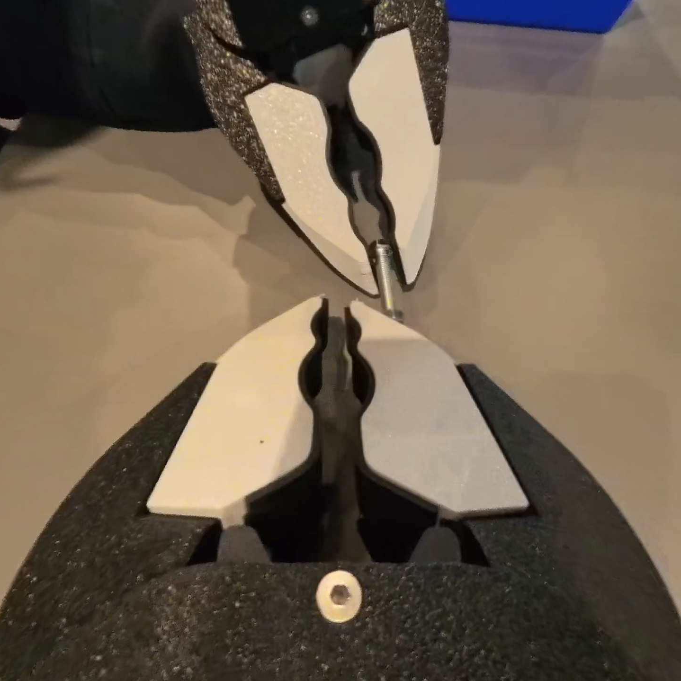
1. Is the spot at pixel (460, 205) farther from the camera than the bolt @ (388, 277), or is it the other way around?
The spot at pixel (460, 205) sits farther back.
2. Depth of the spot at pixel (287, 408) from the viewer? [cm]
Maybe 8.2 centimeters.
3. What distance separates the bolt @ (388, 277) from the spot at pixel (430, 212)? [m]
Roughly 0.032 meters.
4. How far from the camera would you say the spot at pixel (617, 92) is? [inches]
It's 10.4 inches away.
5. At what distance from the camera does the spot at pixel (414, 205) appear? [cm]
I'd estimate 15.1 centimeters.
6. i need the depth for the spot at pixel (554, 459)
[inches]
Roughly 2.8 inches from the viewpoint.
